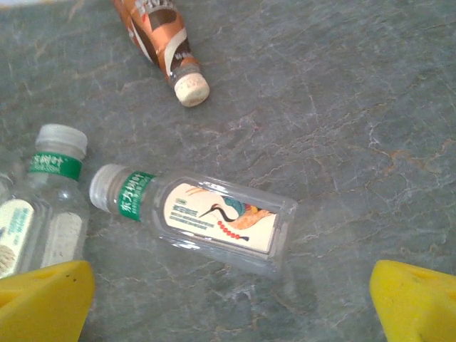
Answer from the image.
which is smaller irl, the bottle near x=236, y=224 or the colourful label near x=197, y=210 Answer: the colourful label
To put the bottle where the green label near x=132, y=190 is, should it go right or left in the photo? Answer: left
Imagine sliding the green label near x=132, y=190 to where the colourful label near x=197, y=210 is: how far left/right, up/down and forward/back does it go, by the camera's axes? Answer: 0.053 m right, 0.012 m down, 0.021 m back
